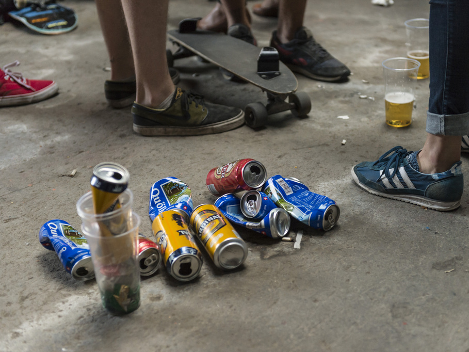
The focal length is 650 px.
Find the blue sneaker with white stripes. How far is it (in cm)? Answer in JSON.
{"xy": [410, 180], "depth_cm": 145.7}
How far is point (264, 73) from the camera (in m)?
1.913
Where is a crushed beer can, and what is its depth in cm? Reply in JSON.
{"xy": [302, 202], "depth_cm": 139.1}
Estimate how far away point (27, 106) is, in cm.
207.9
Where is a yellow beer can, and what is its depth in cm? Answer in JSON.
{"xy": [177, 245], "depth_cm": 123.3}
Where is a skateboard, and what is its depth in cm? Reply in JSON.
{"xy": [243, 69], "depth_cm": 194.2}
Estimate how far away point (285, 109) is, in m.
1.921
